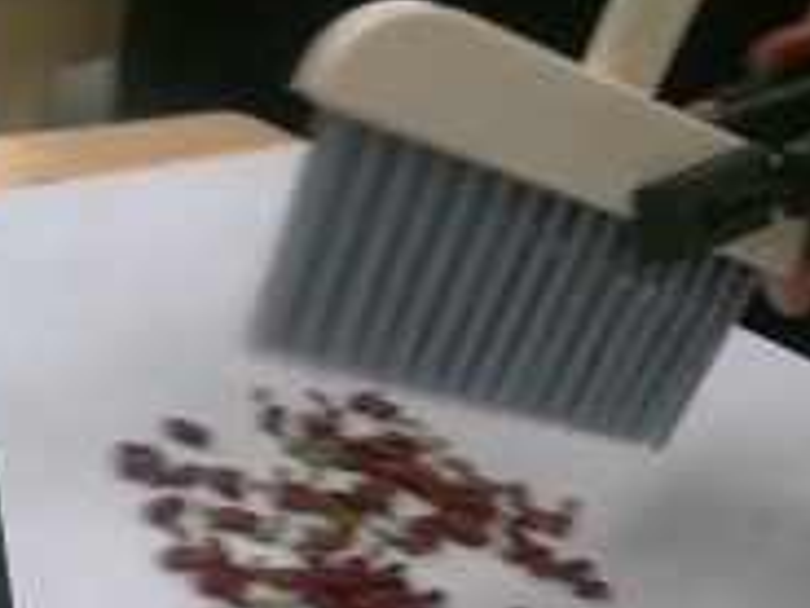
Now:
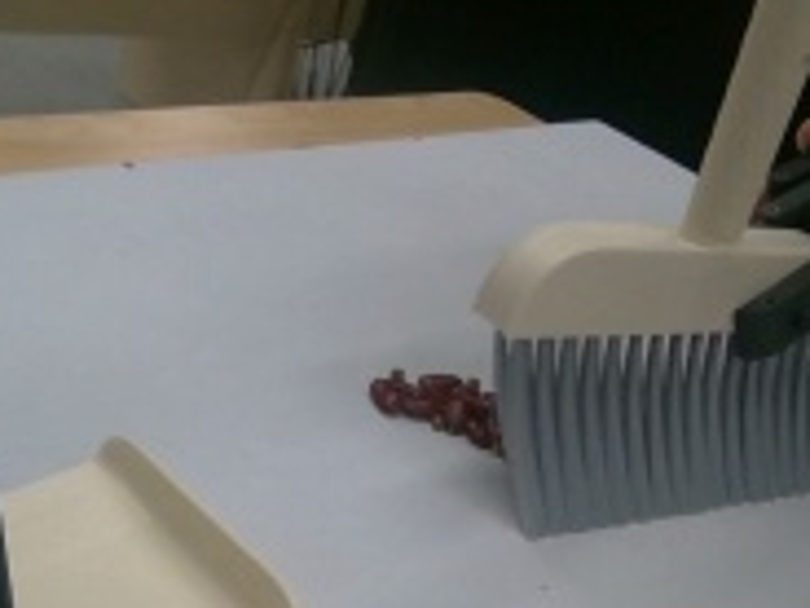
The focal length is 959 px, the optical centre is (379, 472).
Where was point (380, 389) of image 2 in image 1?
[123, 444]
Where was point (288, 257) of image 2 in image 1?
[19, 308]
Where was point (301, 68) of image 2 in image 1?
[62, 91]
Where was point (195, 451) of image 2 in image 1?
out of view
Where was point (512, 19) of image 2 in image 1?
[269, 33]
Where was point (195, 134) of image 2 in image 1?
out of view
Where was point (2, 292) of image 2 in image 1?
out of view
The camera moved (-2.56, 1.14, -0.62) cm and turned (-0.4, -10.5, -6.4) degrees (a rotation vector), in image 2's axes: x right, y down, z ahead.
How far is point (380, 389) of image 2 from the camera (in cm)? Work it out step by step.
Match in image 1: (123, 444)
Lens distortion: small
With the camera's turn undone = (123, 444) rotated by (0.4, 10.5, 6.4) degrees = (309, 420)
Disparity in x = 309 − 380 = -71 px
Pixels from centre = 309 − 379 = -70 px
Depth = (focal length × move right − pixels from centre × move ahead) / disparity = (959 × (-2.56) − (-70) × (-0.62)) / (-71) = (-2455.04 − 43.4) / (-71) = -2498.44 / (-71) = 35.2 cm
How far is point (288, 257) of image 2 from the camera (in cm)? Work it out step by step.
Match in image 1: (19, 308)
Lens distortion: small
With the camera's turn undone = (19, 308) rotated by (0.4, 10.5, 6.4) degrees = (227, 281)
Disparity in x = 227 − 288 = -61 px
Pixels from centre = 227 − 379 = -152 px
Depth = (focal length × move right − pixels from centre × move ahead) / disparity = (959 × (-2.56) − (-152) × (-0.62)) / (-61) = (-2455.04 − 94.24) / (-61) = -2549.28 / (-61) = 41.8 cm
